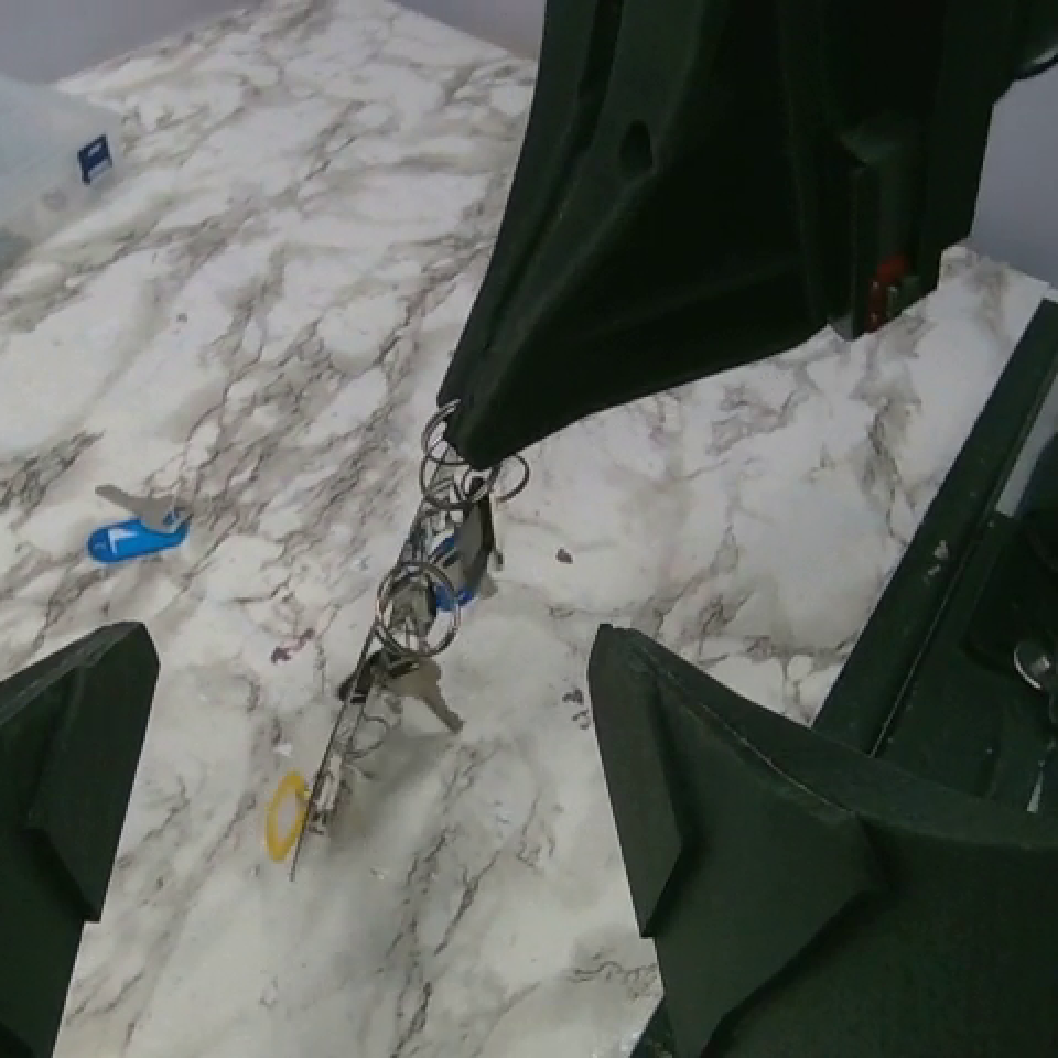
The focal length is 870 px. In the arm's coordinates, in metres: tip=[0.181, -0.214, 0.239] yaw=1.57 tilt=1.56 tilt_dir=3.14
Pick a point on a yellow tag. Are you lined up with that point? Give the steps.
Yellow tag: pixel (292, 783)
Going straight down, the gripper lands at: (357, 970)
Offset right in the picture ≈ -0.030 m
Offset up in the picture ≈ 0.072 m
Picture right, in the arm's axes = (cos(yaw), sin(yaw)) = (cos(1.57), sin(1.57)) = (0.001, 1.000)
Picture up, in the arm's axes = (-sin(yaw), cos(yaw)) = (-1.000, 0.001)
Move = offset right * picture right + offset up * picture up = -0.030 * (0.001, 1.000) + 0.072 * (-1.000, 0.001) = (-0.072, -0.030) m
Goal = tip + move = (0.181, -0.214) + (-0.072, -0.030) = (0.109, -0.244) m
Length of the move = sqrt((-0.072)^2 + (-0.030)^2) = 0.078 m
Lined up (within 0.02 m)? 0.078 >= 0.02, so no
